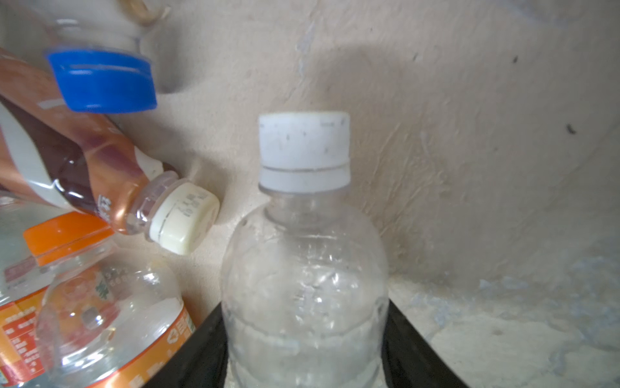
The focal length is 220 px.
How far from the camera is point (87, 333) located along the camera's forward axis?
0.346 feet

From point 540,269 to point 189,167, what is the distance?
179 mm

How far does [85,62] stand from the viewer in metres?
0.077

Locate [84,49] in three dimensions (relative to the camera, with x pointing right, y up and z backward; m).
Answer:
(-0.079, 0.047, -0.077)

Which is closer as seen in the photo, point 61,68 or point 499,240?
point 61,68

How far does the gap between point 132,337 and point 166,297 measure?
2.2cm

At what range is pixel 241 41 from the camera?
10.0cm

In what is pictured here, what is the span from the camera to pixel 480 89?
0.085 meters

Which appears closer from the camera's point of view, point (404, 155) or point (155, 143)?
point (404, 155)

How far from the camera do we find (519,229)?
94mm

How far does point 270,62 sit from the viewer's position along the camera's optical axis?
10.0 cm

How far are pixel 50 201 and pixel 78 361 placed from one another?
73mm

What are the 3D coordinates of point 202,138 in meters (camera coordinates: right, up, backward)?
(-0.056, 0.027, -0.118)

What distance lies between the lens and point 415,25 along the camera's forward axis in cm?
8.4

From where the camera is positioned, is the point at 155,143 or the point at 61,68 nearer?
the point at 61,68

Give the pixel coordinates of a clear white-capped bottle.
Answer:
(304, 268)

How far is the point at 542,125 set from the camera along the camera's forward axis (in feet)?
0.274

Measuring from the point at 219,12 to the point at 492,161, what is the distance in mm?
134
